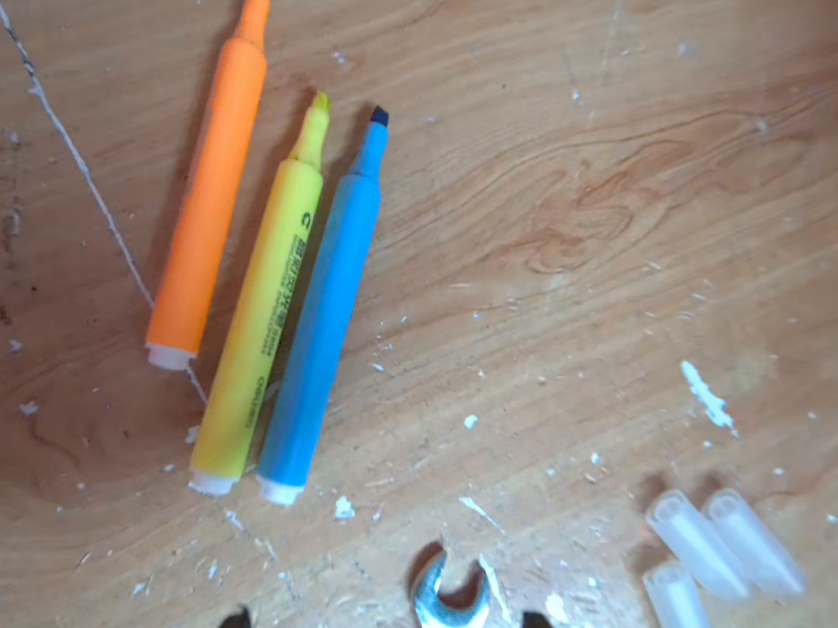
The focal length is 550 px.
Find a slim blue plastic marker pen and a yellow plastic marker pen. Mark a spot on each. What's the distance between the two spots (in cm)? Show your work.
Slim blue plastic marker pen: pixel (358, 199), depth ≈ 17.4 cm
Yellow plastic marker pen: pixel (238, 388), depth ≈ 16.4 cm
Difference across the image ≈ 6.6 cm
Depth difference = 17.4 - 16.4 = 1.0 cm
Distance = √(difference across the image² + depth difference²) = √(6.6² + 1.0²) = 6.7 cm
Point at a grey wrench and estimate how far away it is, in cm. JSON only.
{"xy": [449, 625], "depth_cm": 17.5}
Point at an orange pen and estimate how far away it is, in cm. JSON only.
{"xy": [179, 317], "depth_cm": 16.3}
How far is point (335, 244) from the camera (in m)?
0.173
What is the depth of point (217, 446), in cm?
16.3
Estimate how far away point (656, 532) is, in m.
0.196
